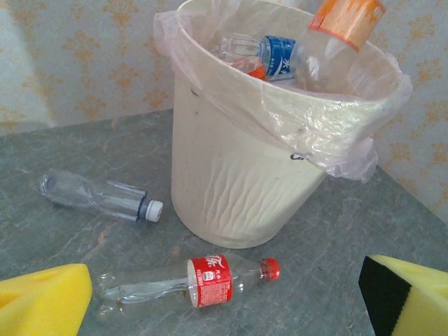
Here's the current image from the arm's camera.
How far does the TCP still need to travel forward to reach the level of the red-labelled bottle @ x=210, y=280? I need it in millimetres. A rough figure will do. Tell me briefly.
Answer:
179 mm from the fingertips.
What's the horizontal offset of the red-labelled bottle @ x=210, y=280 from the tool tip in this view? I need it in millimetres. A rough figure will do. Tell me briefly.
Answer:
Maybe 16 mm to the left.
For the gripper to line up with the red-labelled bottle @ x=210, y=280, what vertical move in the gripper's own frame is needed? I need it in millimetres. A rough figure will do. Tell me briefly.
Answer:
205 mm down in the wrist view.
